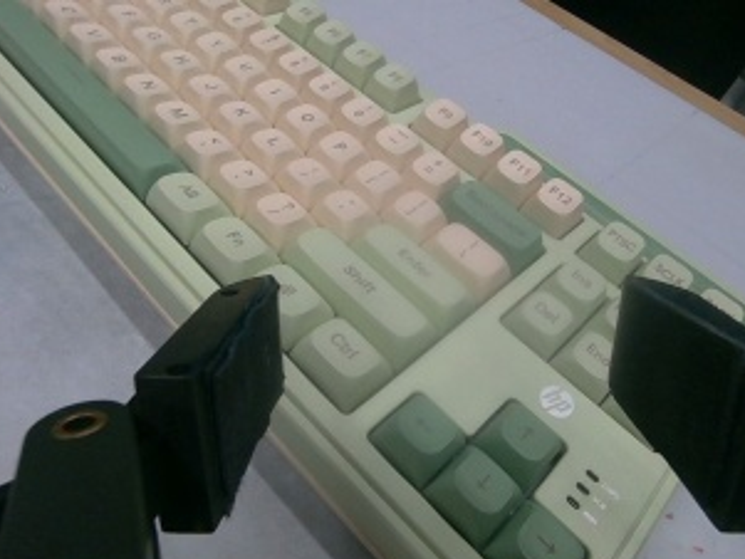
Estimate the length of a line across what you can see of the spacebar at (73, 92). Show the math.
Real size: about 1.7 cm
Edges: (57, 109), (92, 74)
Size in pixels = sqrt((92 - 57)^2 + (109 - 74)^2) = 49 px
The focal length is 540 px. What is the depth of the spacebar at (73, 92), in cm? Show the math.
Depth = focal length * real size / size in pixels = 540 * 1.7 / 49 = 18.7 cm
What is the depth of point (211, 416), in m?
0.069
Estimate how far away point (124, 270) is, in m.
0.169
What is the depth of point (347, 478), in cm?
12.9
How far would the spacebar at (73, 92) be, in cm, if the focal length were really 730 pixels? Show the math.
Depth = focal length * real size / size in pixels = 730 * 1.7 / 49 = 25.3 cm
